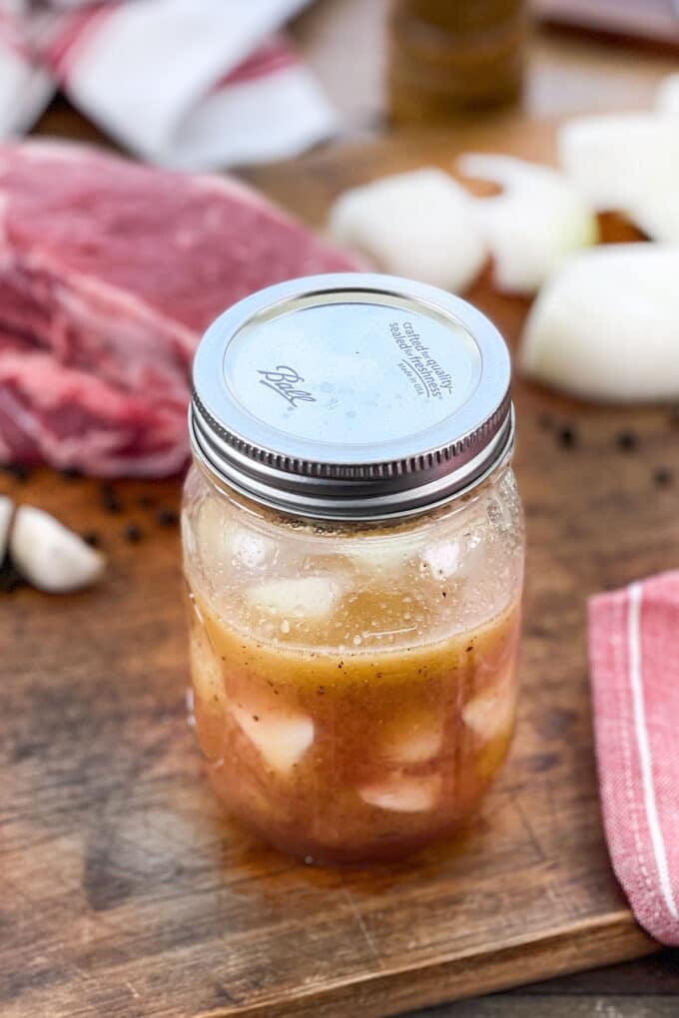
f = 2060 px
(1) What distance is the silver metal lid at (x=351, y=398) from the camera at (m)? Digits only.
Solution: 0.468
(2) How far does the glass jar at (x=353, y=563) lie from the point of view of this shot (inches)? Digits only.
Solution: 18.7
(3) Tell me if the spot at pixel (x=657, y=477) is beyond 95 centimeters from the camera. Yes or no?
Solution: no
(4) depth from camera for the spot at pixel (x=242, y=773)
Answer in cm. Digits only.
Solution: 52.3
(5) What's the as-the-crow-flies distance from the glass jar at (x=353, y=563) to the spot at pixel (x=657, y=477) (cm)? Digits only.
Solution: 20.7
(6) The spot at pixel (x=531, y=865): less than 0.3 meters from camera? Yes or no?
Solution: no
